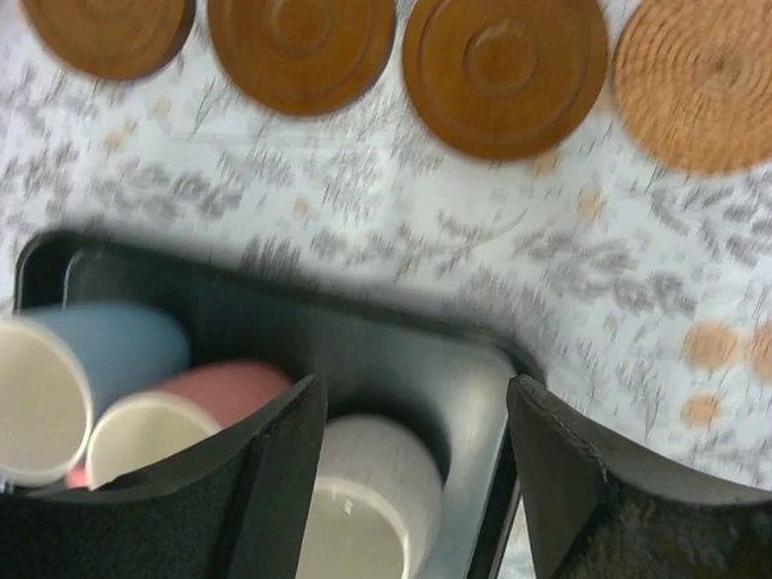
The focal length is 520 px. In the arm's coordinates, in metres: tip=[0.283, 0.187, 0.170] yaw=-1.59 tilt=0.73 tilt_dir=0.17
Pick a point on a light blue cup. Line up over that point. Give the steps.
Light blue cup: pixel (65, 361)
Going straight down, the gripper lands at: (465, 309)
Offset right in the image ≈ -0.179 m
Offset up in the image ≈ -0.014 m
Image right, in the arm's axes = (cos(yaw), sin(yaw)) = (cos(-1.59), sin(-1.59)) = (-0.019, -1.000)
Image up, in the arm's axes = (-sin(yaw), cos(yaw)) = (1.000, -0.019)
Move = offset right × image right + offset up × image up = -0.179 × (-0.019, -1.000) + (-0.014) × (1.000, -0.019) = (-0.011, 0.179) m
Goal = tip + move = (0.283, 0.187) + (-0.011, 0.179) = (0.272, 0.366) m
Length of the move = √((-0.011)² + 0.179²) = 0.179 m
Lined up already (within 0.02 m)? 0.179 ≥ 0.02, so no
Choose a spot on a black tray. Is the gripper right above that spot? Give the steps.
Black tray: pixel (435, 375)
Going straight down, the gripper lands at: (465, 309)
Offset right in the image ≈ -0.018 m
Offset up in the image ≈ -0.042 m
Image right, in the arm's axes = (cos(yaw), sin(yaw)) = (cos(-1.59), sin(-1.59)) = (-0.019, -1.000)
Image up, in the arm's axes = (-sin(yaw), cos(yaw)) = (1.000, -0.019)
Move = offset right × image right + offset up × image up = -0.018 × (-0.019, -1.000) + (-0.042) × (1.000, -0.019) = (-0.042, 0.019) m
Goal = tip + move = (0.283, 0.187) + (-0.042, 0.019) = (0.241, 0.206) m
Length of the move = √((-0.042)² + 0.019²) = 0.046 m
Lined up (within 0.02 m)? 0.046 ≥ 0.02, so no
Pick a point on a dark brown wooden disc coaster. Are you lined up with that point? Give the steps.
Dark brown wooden disc coaster: pixel (503, 73)
Going straight down, the gripper lands at: (465, 309)
Offset right in the image ≈ 0.020 m
Offset up in the image ≈ 0.129 m
Image right, in the arm's axes = (cos(yaw), sin(yaw)) = (cos(-1.59), sin(-1.59)) = (-0.019, -1.000)
Image up, in the arm's axes = (-sin(yaw), cos(yaw)) = (1.000, -0.019)
Move = offset right × image right + offset up × image up = 0.020 × (-0.019, -1.000) + 0.129 × (1.000, -0.019) = (0.129, -0.022) m
Goal = tip + move = (0.283, 0.187) + (0.129, -0.022) = (0.412, 0.165) m
Length of the move = √(0.129² + (-0.022)²) = 0.131 m
Lined up (within 0.02 m)? 0.131 ≥ 0.02, so no
